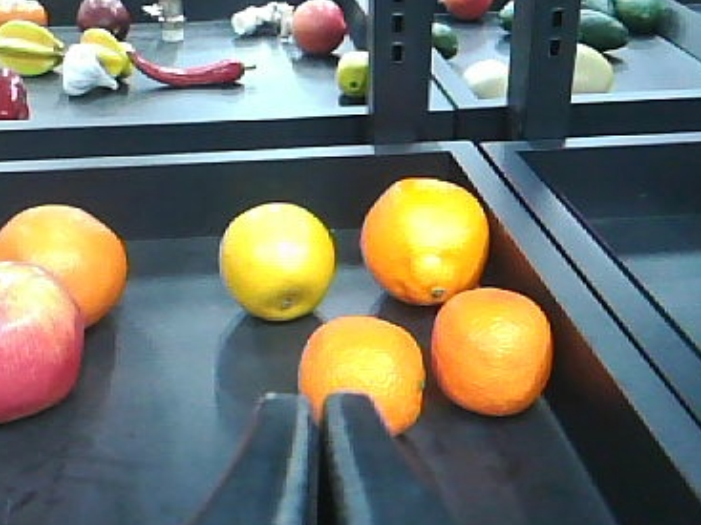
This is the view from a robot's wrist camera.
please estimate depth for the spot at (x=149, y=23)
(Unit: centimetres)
I'd say 145 centimetres.
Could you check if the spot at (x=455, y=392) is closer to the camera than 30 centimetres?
no
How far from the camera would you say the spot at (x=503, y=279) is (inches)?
Its depth is about 26 inches.
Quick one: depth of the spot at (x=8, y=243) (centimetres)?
Roughly 64 centimetres from the viewpoint.
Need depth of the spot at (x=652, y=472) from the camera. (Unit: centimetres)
About 47 centimetres.
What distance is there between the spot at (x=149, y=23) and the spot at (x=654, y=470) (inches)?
Around 47 inches, point to point.
